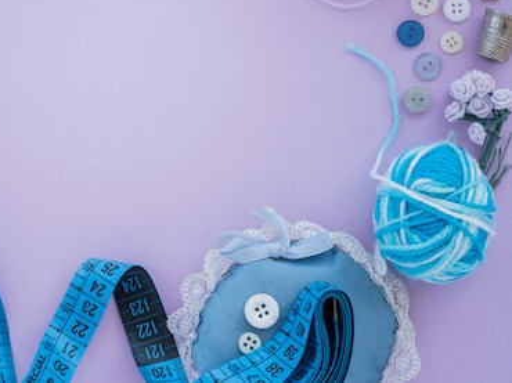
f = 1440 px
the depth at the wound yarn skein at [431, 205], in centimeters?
roughly 63.7 cm
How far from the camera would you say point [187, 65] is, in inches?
roughly 27.4 in
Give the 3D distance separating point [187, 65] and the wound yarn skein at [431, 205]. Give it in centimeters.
roughly 13.4 cm
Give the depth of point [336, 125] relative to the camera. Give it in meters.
roughly 0.689 m
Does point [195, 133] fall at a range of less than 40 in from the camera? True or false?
true
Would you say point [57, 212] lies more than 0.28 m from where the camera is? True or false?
true
